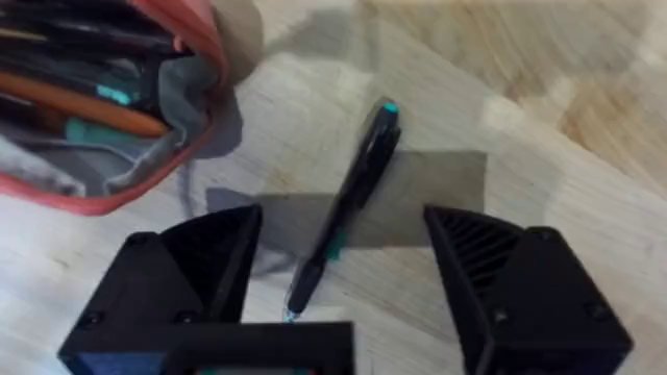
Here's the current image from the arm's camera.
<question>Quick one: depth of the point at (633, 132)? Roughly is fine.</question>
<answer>Its depth is about 19 centimeters.</answer>
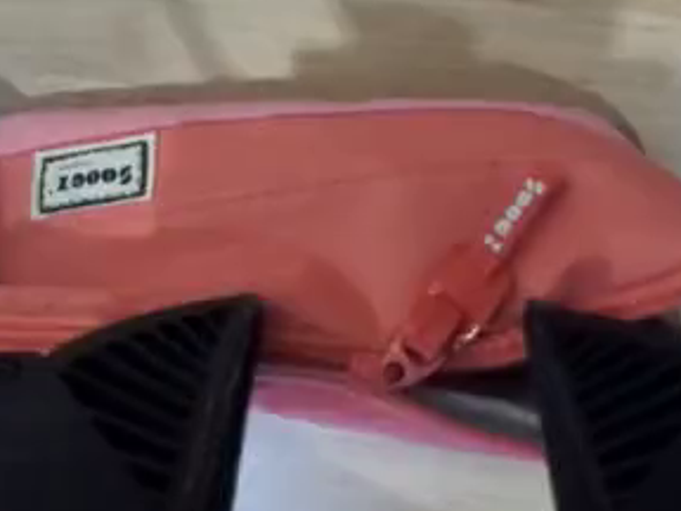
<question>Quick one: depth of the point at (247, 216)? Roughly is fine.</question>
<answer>Its depth is about 23 centimeters.</answer>
